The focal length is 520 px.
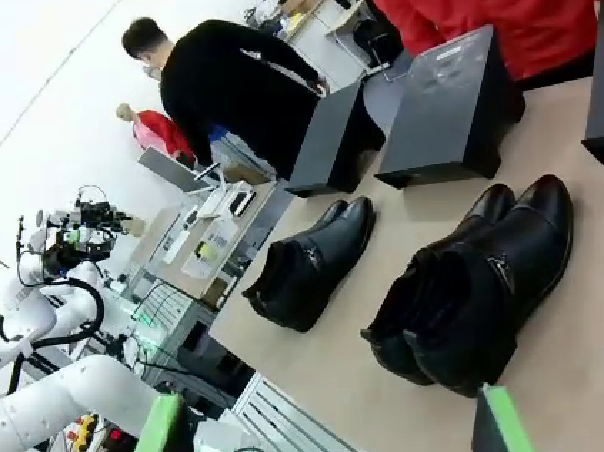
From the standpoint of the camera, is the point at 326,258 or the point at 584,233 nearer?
the point at 584,233

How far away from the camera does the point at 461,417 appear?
1.580 feet

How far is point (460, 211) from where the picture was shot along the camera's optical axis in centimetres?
71.4

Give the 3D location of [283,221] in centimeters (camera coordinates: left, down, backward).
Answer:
(4.6, -1.1, -128.9)

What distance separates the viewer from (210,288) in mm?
2062

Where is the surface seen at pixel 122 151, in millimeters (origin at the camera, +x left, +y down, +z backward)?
(1705, -721, -4694)

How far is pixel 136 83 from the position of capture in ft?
15.29

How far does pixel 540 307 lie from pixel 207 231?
6.358 ft

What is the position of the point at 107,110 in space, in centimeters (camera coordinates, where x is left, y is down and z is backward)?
(183.4, -111.4, -460.2)

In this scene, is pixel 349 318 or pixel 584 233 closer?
pixel 584 233

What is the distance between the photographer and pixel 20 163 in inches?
170.55

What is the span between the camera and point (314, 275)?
836 millimetres

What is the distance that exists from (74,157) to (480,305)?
4.73 m

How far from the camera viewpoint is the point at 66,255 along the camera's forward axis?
113.1cm

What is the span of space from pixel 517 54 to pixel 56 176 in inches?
176.92

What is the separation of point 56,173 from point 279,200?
3319 mm

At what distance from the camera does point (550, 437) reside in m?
0.39

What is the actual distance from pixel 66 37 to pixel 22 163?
1.26 metres

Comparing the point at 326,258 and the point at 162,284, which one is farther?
the point at 162,284

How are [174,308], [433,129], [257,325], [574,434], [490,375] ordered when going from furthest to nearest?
1. [174,308]
2. [257,325]
3. [433,129]
4. [490,375]
5. [574,434]

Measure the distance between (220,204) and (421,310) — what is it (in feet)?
6.62

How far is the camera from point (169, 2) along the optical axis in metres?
4.65

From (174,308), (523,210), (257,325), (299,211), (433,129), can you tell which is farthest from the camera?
(174,308)
